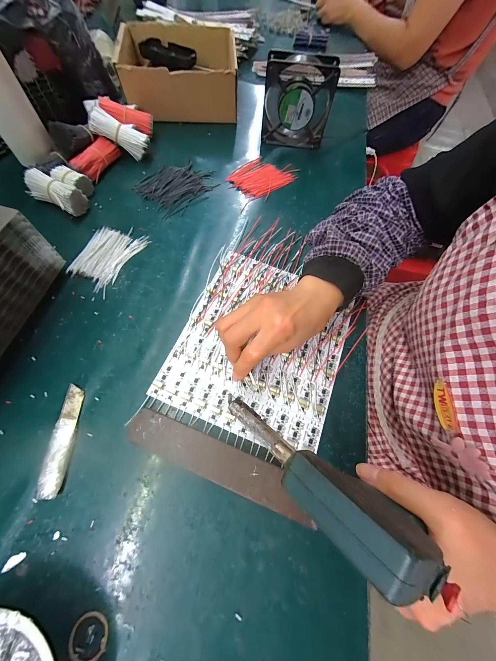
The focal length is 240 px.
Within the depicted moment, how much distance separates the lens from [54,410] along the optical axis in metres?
0.258

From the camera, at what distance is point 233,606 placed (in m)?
0.204

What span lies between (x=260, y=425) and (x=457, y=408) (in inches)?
6.34

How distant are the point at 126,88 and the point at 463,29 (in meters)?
0.899

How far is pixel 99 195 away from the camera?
1.342 feet

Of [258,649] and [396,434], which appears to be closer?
[258,649]

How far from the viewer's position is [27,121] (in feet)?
1.228

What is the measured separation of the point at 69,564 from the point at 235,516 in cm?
14.7

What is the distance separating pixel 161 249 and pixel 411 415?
1.264 feet

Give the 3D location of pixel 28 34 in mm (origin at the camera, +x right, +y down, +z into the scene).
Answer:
(-345, -465, 378)

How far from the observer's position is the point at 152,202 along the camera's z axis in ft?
1.334

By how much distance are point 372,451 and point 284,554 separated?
18.5 centimetres

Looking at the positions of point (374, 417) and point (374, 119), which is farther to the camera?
point (374, 119)

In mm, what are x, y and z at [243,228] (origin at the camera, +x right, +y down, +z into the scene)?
(-7, -165, 390)

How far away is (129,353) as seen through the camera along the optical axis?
29.4 centimetres

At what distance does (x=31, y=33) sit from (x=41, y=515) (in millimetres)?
677

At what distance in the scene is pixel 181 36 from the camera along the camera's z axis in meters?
0.492

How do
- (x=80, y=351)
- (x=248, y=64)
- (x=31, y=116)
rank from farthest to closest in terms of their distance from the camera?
(x=248, y=64) > (x=31, y=116) > (x=80, y=351)

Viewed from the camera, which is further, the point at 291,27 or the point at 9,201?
the point at 291,27

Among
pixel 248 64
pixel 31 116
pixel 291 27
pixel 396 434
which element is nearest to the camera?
pixel 396 434

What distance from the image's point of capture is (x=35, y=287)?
1.007 feet

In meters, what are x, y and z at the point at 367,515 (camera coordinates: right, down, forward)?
(0.066, 0.102, 0.132)

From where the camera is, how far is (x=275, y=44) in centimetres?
73.0
